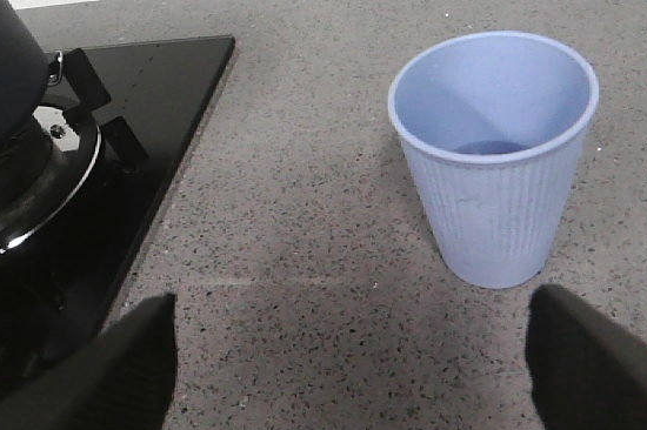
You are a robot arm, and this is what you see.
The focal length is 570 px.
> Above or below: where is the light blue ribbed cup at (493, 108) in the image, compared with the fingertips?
Above
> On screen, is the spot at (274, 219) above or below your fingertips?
Above
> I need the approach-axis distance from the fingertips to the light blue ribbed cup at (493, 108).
17.2 centimeters
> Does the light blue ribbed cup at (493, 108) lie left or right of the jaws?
Right
